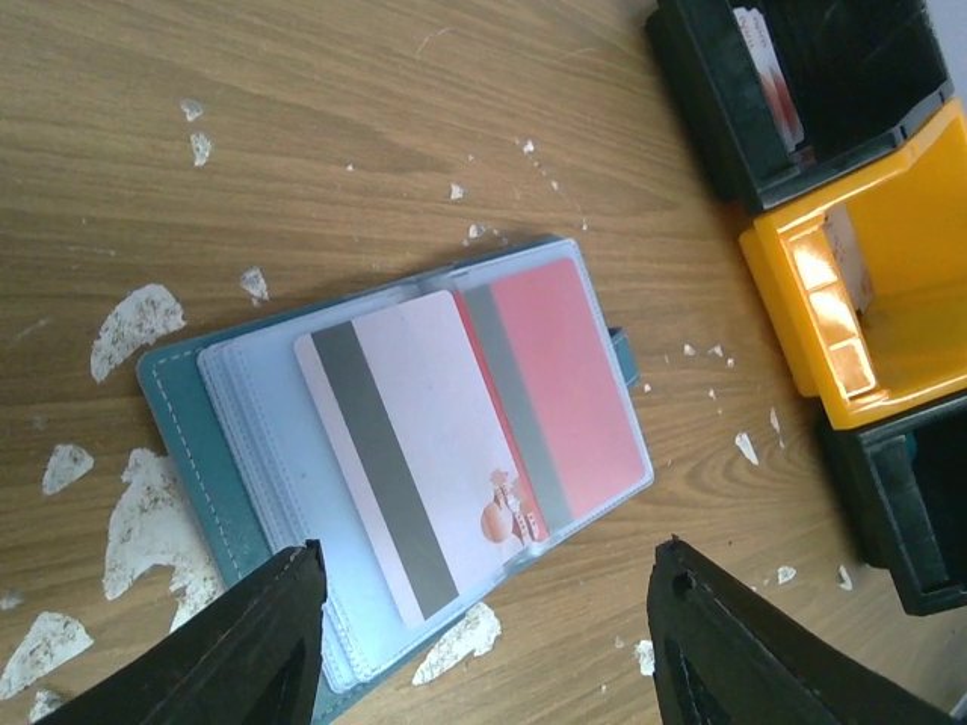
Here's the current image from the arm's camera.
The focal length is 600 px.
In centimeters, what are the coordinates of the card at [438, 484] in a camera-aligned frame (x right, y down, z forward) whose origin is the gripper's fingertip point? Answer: (-1.3, -0.1, 7.7)
